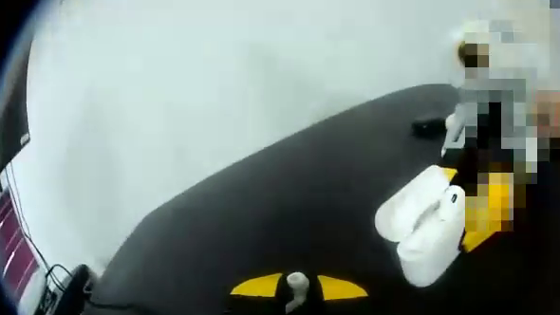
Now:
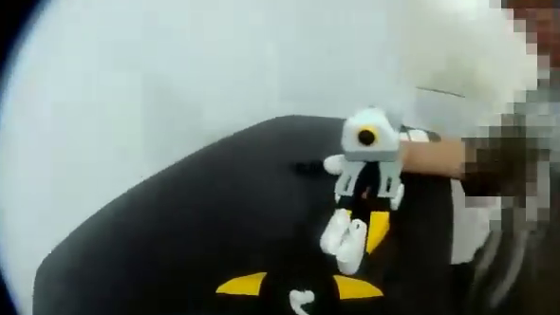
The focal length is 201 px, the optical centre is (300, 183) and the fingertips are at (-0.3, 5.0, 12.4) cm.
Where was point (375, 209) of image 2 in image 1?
[489, 170]
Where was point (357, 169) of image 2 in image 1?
[470, 113]
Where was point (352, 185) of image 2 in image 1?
[463, 135]
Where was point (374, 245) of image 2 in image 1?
[481, 238]
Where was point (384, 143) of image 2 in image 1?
[497, 68]
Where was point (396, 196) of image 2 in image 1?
[527, 153]
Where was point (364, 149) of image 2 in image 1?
[472, 79]
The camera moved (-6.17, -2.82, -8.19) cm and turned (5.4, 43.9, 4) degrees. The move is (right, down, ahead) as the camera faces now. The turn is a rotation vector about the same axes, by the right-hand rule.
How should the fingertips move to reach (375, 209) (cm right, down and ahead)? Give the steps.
In image 1: (489, 170)
Lens distortion: too large to triangulate
Estimated depth ≈ 23.3 cm
Right of the camera ≈ 9.2 cm
Down from the camera ≈ 3.2 cm
Offset = (right, down, depth) − fingertips = (9.2, 3.2, 23.3) − (-0.3, 5.0, 12.4) = (9.5, -1.8, 10.9) cm
Between the fingers? no
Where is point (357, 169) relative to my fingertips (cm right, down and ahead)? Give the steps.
In image 1: (470, 113)
Lens distortion: too large to triangulate
Estimated depth ≈ 27.1 cm
Right of the camera ≈ 7.9 cm
Down from the camera ≈ -1.9 cm
Offset = (right, down, depth) − fingertips = (7.9, -1.9, 27.1) − (-0.3, 5.0, 12.4) = (8.2, -6.9, 14.7) cm
Between the fingers? no
